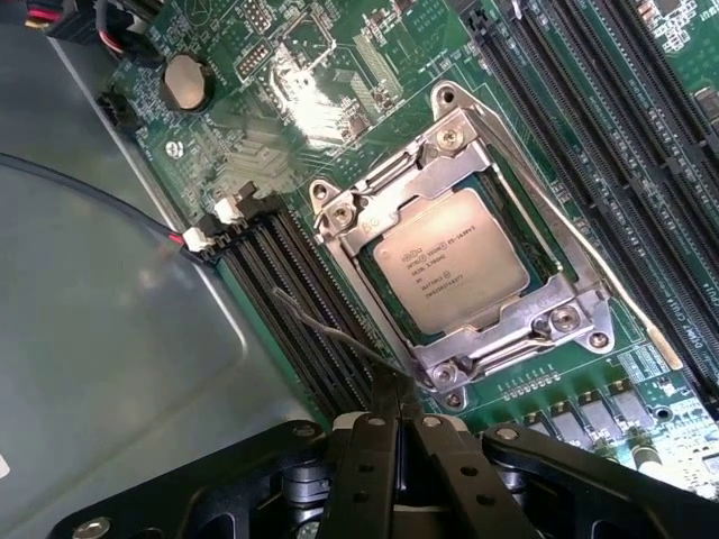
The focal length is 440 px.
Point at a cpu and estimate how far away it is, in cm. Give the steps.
Pixel: (451, 257)
Endpoints: (395, 292), (499, 226)
Apparent span = √((499 - 395)² + (292 - 226)²) = 123 px
Physical span ≈ 4.3 cm
Depth = focal length · physical span / apparent span = 440 · 4.3 / 123 = 15.4 cm
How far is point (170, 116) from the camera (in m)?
0.187
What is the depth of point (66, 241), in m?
0.150
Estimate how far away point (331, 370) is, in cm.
18.3
